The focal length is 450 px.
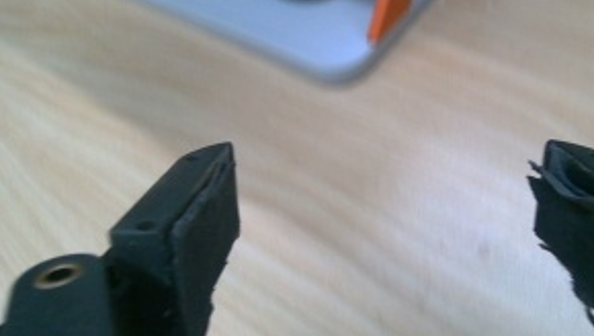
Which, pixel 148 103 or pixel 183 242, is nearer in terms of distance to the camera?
pixel 183 242

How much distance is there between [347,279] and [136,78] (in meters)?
0.19

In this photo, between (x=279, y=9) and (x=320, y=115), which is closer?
(x=320, y=115)

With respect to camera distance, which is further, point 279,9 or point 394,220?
point 279,9

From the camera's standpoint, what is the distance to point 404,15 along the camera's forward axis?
0.26m

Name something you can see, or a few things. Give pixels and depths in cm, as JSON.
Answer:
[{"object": "rack", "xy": [306, 35], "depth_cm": 26.9}]

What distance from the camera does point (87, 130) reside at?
0.915 ft

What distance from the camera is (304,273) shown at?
20.0 cm

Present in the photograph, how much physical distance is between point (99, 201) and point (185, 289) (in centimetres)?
19.4

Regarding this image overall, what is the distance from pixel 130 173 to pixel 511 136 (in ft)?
0.66

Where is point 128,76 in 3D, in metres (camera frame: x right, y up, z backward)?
(-0.108, 0.059, -0.298)

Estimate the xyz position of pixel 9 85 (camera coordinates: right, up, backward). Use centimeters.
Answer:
(-19.2, 5.7, -31.9)

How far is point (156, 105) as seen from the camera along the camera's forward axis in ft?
0.91

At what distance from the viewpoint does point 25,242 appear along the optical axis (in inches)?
9.54

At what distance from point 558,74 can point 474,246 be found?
4.50 inches

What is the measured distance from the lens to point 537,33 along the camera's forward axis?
245 mm

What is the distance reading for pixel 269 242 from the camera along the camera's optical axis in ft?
0.69

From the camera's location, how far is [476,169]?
207 millimetres
